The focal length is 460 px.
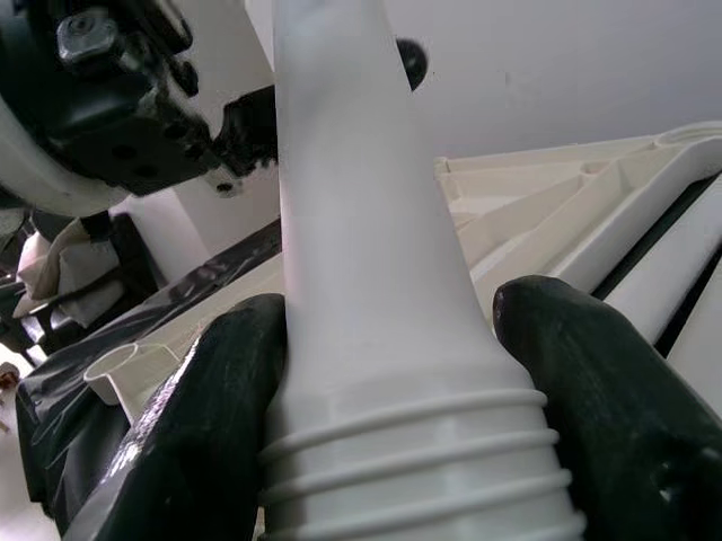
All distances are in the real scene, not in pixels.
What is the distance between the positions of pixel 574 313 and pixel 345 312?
3.6 cm

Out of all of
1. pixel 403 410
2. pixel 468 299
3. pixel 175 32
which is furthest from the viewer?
pixel 175 32

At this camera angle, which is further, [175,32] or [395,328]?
[175,32]

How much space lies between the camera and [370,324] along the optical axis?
0.074 m

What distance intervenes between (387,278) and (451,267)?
1.4cm

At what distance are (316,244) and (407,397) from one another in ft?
0.118

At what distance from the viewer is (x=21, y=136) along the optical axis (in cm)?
11.5

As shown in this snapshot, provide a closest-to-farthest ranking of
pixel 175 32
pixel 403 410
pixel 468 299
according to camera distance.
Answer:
pixel 403 410 → pixel 468 299 → pixel 175 32

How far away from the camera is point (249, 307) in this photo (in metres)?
0.082

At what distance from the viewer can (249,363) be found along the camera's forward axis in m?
0.068

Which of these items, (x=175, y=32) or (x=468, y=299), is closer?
(x=468, y=299)

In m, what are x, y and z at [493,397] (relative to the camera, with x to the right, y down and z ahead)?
(0.018, 0.018, 0.062)

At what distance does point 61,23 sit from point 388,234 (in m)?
0.098

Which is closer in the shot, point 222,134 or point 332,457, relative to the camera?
point 332,457

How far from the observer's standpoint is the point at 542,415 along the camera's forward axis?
0.218 ft

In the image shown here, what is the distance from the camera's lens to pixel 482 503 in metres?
0.055

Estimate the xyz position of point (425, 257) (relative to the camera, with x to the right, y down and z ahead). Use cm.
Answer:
(1.2, -0.1, 8.3)

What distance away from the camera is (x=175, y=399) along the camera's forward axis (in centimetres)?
6.0

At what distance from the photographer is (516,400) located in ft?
0.209

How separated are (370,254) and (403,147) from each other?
28 mm

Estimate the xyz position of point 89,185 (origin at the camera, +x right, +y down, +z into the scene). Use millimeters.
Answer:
(-79, -23, 133)

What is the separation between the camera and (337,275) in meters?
0.081
